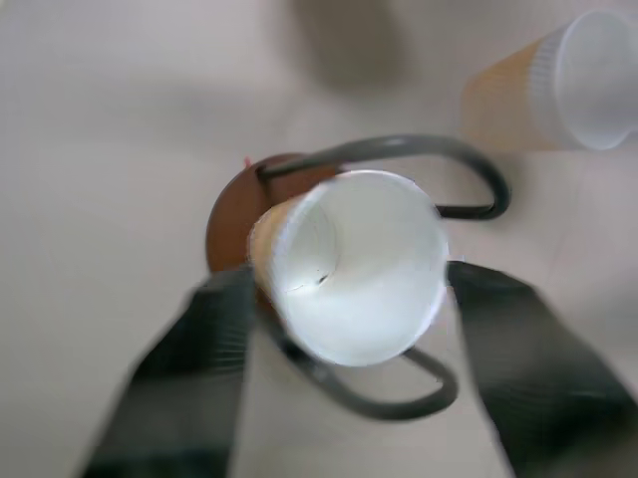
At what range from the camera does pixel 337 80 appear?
0.804 ft

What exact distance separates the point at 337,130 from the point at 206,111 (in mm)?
80

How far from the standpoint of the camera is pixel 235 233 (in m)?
0.222

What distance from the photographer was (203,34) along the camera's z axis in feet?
0.697

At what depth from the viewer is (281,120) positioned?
0.765 ft

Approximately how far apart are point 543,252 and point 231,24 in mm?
297

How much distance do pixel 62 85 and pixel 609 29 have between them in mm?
280

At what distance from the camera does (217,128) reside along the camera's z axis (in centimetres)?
21.9

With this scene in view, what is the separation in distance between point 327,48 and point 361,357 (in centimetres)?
18.8

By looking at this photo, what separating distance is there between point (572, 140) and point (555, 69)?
4.0 centimetres

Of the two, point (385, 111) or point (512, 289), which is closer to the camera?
point (512, 289)

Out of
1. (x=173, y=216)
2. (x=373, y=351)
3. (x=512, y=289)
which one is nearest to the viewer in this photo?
(x=512, y=289)

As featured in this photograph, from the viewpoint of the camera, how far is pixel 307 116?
23.9cm

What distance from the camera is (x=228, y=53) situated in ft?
0.717

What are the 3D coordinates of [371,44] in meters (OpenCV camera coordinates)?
(0.037, -0.127, 0.252)

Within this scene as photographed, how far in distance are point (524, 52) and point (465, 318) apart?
0.642 ft

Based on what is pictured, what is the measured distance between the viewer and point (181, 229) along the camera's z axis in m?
0.216

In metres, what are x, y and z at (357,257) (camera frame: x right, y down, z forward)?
(0.023, 0.009, 0.210)

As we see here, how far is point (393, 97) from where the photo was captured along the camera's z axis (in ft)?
0.855

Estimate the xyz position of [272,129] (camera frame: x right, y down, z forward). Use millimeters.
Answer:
(-25, -65, 232)

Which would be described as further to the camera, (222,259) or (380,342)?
(222,259)

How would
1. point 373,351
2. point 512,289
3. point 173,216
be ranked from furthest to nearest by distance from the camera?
1. point 173,216
2. point 373,351
3. point 512,289

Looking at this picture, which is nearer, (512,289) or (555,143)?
(512,289)
